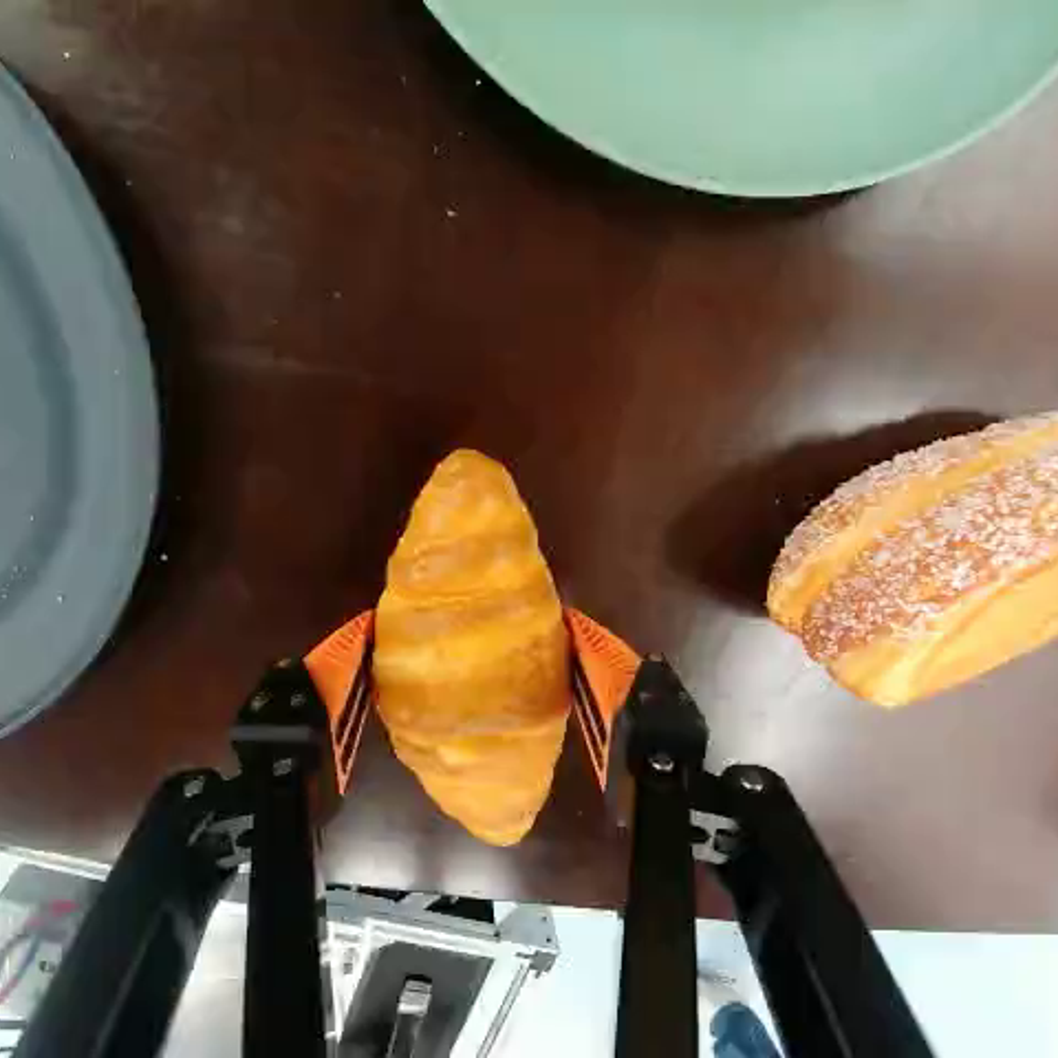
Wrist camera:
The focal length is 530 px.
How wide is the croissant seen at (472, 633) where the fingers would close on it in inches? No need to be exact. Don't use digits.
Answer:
Two inches
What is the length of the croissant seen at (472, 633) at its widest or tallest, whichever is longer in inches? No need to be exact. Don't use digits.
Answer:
Five inches
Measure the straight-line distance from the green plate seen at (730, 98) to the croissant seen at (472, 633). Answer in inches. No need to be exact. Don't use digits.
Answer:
Seven inches
